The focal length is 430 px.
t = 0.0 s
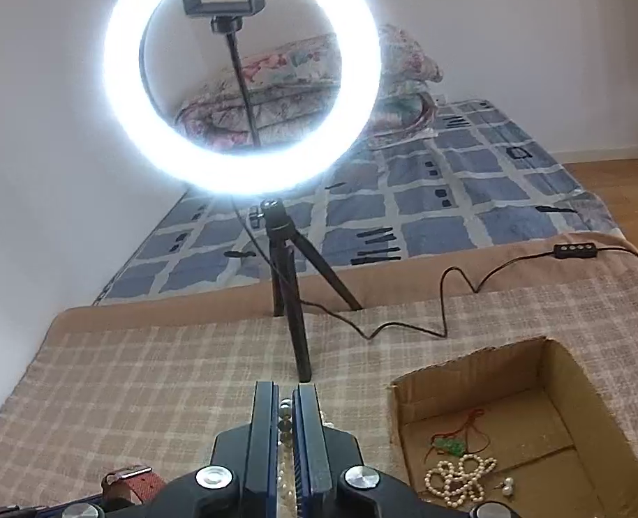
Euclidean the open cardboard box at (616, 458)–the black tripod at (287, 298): 368 mm.
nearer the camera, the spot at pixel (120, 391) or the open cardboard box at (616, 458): The open cardboard box at (616, 458).
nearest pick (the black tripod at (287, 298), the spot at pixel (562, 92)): The black tripod at (287, 298).
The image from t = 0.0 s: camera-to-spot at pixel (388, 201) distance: 868 mm.
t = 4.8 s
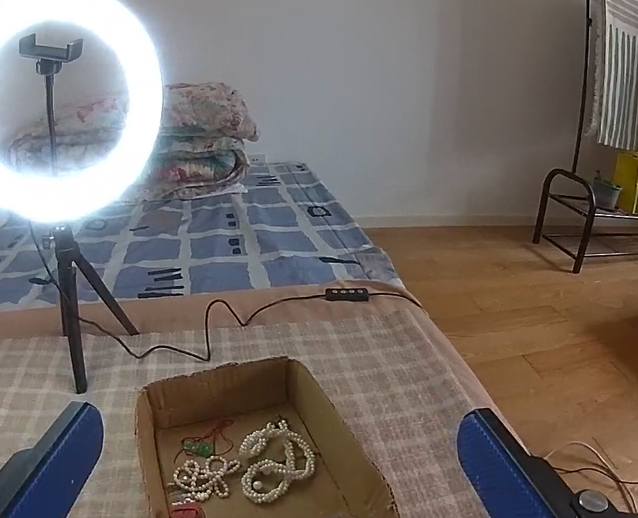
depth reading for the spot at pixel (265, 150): 1692 mm.
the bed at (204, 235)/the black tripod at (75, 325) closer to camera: The black tripod.
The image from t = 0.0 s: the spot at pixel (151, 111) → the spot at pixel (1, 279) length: 442 mm.
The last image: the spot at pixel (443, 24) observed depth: 1599 mm.
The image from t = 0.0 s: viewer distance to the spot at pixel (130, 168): 995 mm.
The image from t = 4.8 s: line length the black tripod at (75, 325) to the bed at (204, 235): 519 mm.
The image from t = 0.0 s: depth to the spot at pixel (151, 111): 388 mm.
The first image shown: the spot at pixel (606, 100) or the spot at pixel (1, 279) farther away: The spot at pixel (606, 100).
